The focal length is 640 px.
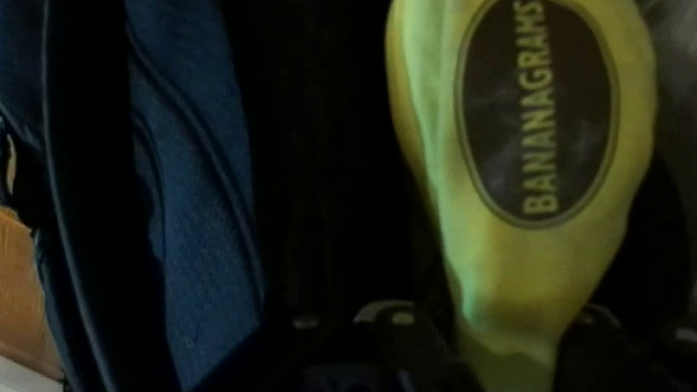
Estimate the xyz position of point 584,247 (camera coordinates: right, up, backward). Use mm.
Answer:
(47, -10, -124)

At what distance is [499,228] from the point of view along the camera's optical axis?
0.408 ft

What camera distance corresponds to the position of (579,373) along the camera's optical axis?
0.113 metres

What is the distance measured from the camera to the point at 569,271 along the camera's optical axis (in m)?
0.124

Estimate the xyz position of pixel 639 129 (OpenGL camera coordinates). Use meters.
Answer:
(0.056, 0.013, -0.123)

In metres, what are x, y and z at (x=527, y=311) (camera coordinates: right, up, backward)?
(0.036, -0.023, -0.125)

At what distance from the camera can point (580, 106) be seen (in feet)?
0.401

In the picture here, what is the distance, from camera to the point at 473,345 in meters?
0.129

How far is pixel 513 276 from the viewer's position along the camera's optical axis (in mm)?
125

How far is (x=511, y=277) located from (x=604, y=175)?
0.027 metres

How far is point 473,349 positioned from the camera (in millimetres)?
129

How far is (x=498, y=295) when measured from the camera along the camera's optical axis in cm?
12.6

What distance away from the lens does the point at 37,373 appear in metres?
2.307
